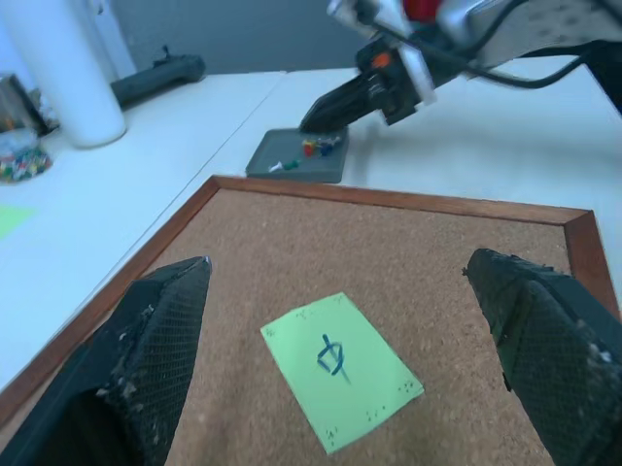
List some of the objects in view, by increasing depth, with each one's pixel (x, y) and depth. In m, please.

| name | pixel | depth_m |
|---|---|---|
| green sticky note | [345, 378] | 0.184 |
| cork board | [271, 255] | 0.259 |
| green sticky note | [11, 217] | 0.369 |
| colorful push pin | [309, 146] | 0.382 |
| gray tray | [283, 145] | 0.399 |
| white paper roll | [49, 35] | 0.417 |
| bag of colorful pins | [21, 156] | 0.426 |

